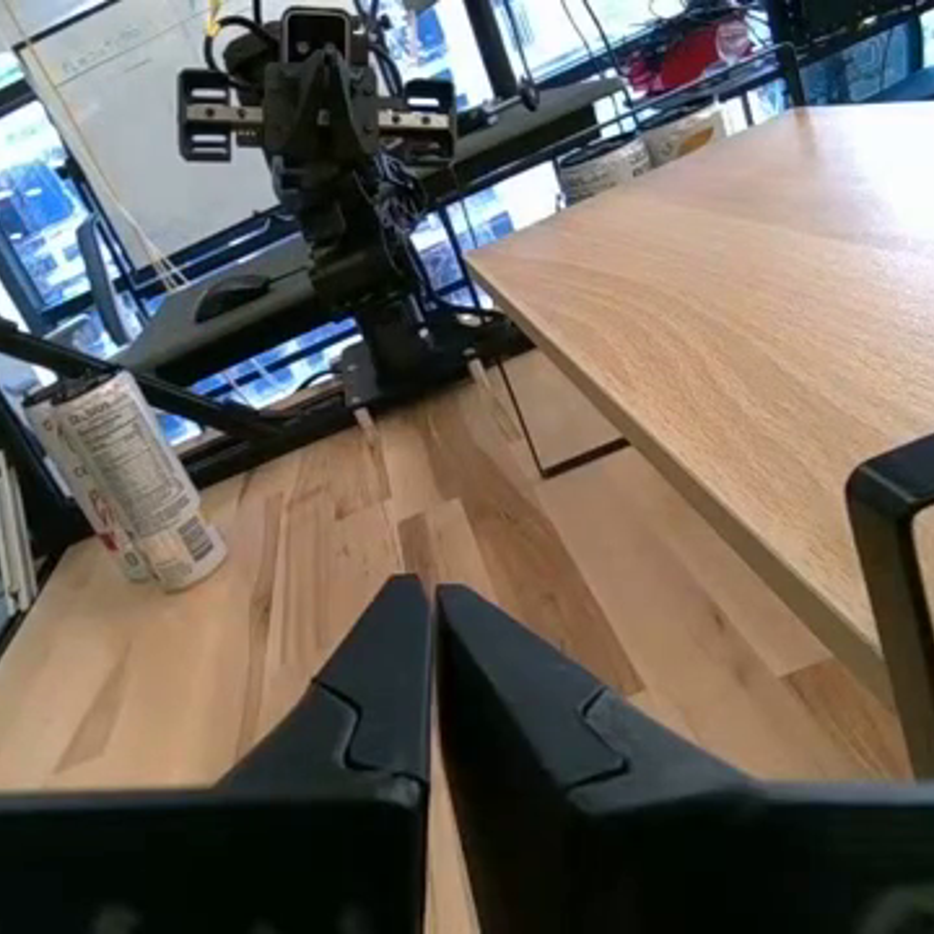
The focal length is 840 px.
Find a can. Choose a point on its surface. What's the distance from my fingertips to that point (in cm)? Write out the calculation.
Where the fingertips would meet: pixel (451, 610), depth: about 10.9 cm
Can: pixel (107, 419), depth: about 54.5 cm
Forward = object depth - fingertip depth = 54.5 - 10.9 = 43.6 cm
Right of the fingertips: about -18.0 cm
Down from the fingertips: about -4.9 cm
Distance = sqrt(forward^2 + right^2 + down^2) = sqrt(43.6^2 + (-18.0)^2 + (-4.9)^2) = 47.4 cm
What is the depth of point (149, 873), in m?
0.04
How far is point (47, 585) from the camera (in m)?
0.72
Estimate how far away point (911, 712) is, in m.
0.11
